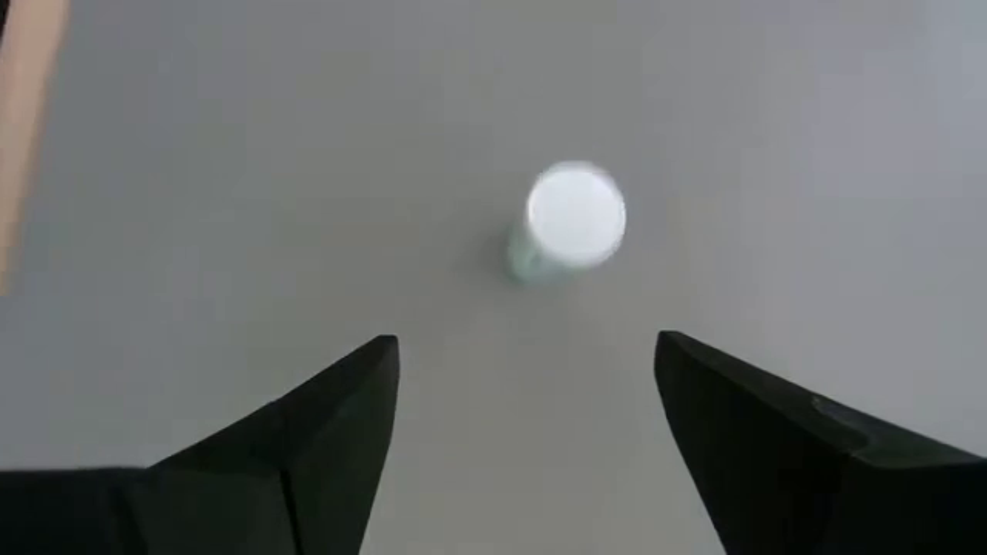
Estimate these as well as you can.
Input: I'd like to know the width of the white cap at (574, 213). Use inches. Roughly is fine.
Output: 1 in.
